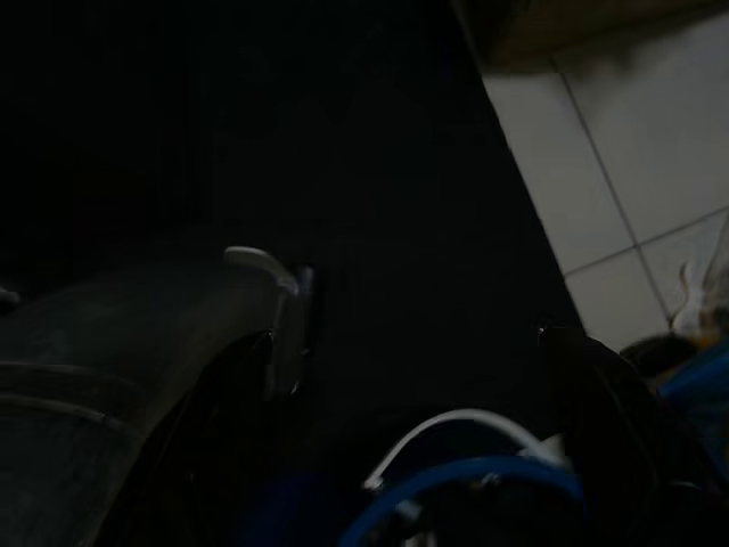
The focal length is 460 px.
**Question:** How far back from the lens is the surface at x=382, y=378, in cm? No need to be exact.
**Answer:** 63 centimetres

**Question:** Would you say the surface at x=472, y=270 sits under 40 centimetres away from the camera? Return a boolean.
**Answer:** False

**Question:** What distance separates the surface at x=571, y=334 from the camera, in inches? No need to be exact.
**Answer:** 4 inches

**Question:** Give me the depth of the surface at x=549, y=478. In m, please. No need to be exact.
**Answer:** 0.35 metres

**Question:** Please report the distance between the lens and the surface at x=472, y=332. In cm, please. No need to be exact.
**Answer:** 63 centimetres

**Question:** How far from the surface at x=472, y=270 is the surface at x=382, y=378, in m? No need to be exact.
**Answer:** 0.19 metres

